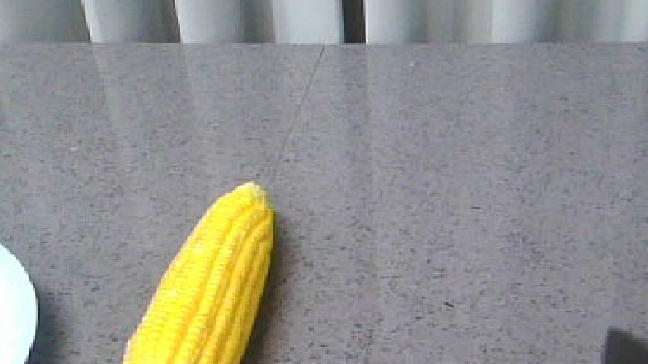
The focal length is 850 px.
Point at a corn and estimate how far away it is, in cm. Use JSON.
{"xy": [182, 354], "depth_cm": 36.2}
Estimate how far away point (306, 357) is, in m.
0.42
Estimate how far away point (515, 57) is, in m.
0.72
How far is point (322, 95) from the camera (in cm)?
67.4
